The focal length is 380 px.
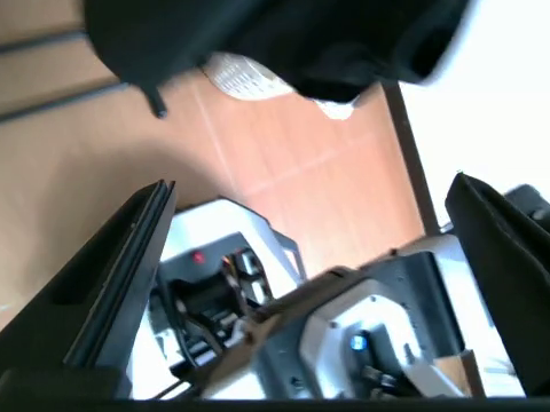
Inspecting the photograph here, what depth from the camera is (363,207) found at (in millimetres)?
1579

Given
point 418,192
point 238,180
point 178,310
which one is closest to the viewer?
point 178,310

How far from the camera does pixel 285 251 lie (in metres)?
1.123

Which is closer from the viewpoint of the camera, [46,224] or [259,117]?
[46,224]

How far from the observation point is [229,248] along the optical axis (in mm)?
1033

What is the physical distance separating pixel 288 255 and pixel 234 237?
0.186 meters

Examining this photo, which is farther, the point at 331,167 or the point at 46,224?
the point at 331,167

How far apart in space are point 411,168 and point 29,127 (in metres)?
1.467

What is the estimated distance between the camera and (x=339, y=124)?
1.521 meters

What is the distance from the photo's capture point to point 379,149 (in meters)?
1.626

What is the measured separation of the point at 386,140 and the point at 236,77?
2.699ft

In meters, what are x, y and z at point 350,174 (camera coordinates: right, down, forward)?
(0.312, -0.131, 1.548)

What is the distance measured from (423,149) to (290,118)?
2.102ft

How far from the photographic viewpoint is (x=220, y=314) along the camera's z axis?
1031 mm

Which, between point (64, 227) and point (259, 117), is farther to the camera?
point (259, 117)

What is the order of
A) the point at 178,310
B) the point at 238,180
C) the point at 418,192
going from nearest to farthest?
1. the point at 178,310
2. the point at 238,180
3. the point at 418,192

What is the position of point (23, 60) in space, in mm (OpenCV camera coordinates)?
(-680, -396, 1018)

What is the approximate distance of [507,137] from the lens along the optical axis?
135.0cm

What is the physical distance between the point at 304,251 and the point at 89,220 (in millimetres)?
744

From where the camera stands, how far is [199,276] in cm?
100.1

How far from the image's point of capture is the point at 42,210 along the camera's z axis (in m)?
1.045

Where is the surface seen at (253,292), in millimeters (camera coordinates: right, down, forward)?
(-64, 266, 1151)

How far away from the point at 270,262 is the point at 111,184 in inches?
20.85
